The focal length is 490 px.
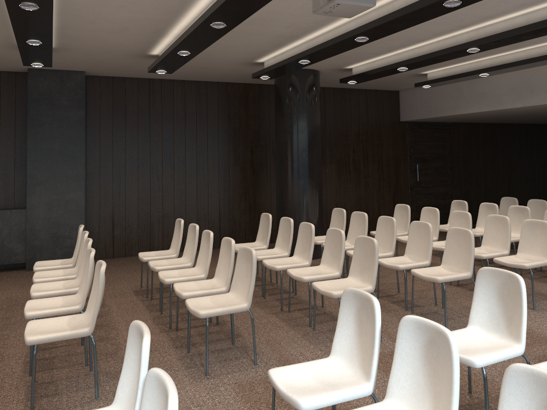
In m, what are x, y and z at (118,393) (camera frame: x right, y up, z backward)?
(-0.75, -0.90, -2.54)

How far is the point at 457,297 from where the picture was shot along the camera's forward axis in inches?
237

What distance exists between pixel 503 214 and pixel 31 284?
785 cm

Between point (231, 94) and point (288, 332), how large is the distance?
556 cm

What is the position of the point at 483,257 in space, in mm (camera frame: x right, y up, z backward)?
(2497, -617, -6020)

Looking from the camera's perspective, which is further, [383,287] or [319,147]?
[319,147]

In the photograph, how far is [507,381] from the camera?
1.96m

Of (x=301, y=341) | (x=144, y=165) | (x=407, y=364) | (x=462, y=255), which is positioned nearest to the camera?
(x=407, y=364)

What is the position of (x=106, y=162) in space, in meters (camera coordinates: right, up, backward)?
(-2.88, 0.74, -8.45)

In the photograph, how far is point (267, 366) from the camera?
4175 millimetres

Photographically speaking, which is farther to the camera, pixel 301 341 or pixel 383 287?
pixel 383 287

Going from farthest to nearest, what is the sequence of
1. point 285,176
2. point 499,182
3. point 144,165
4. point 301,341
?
point 499,182 → point 144,165 → point 285,176 → point 301,341

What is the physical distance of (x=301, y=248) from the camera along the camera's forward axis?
237 inches

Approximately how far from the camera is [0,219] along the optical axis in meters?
7.57

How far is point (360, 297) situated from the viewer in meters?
2.94

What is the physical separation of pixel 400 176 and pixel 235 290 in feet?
24.4

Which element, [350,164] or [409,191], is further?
[409,191]

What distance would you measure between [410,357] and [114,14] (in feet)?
13.5

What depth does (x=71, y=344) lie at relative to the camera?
471 centimetres

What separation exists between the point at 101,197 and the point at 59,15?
4.20m

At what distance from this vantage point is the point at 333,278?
5190mm

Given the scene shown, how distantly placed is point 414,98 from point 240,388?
828 centimetres

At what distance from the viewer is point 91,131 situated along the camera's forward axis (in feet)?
27.3
